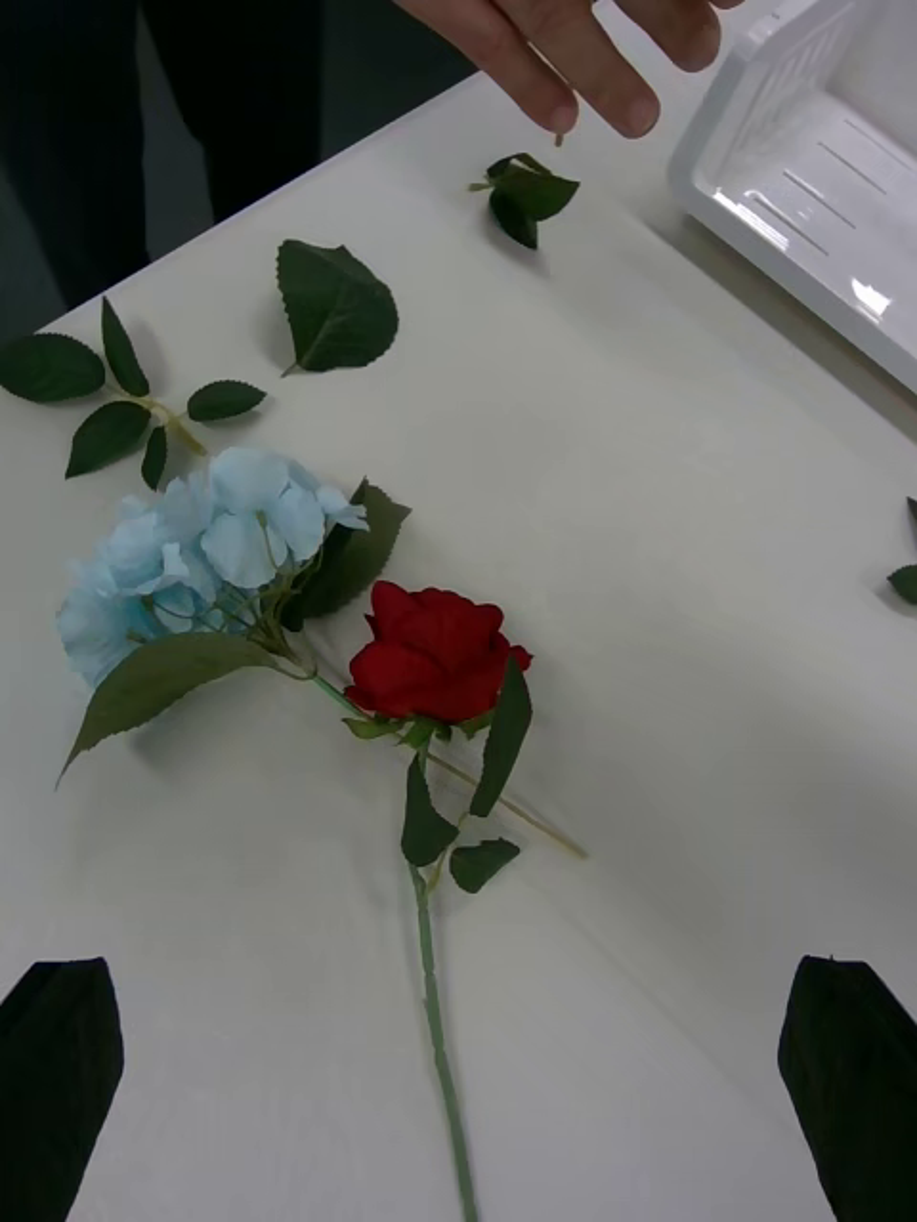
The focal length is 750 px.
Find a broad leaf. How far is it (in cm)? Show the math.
Pixel: (335, 308)
Opposite edges: (328, 248), (351, 366)
Span in pixels = sqrt((351 - 328)^2 + (366 - 248)^2) = 120 px
Actual span ≈ 8.0 cm
Distance = focal length * actual span / span in pixels = 750 * 8.0 / 120 = 50.0 cm
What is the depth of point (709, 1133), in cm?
36.1
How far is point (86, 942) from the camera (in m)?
0.344
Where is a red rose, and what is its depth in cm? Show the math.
Pixel: (444, 655)
Opposite edges: (426, 717), (459, 595)
Span in pixels = sqrt((459 - 426)^2 + (717 - 595)^2) = 126 px
Actual span ≈ 6.1 cm
Distance = focal length * actual span / span in pixels = 750 * 6.1 / 126 = 36.3 cm
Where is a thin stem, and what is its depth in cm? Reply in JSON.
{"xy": [430, 995], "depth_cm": 35.9}
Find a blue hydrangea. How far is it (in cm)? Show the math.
Pixel: (199, 554)
Opposite edges: (59, 625), (337, 489)
Span in pixels = sqrt((337 - 59)^2 + (625 - 489)^2) = 309 px
Actual span ≈ 13.6 cm
Distance = focal length * actual span / span in pixels = 750 * 13.6 / 309 = 33.0 cm
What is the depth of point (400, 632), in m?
0.357
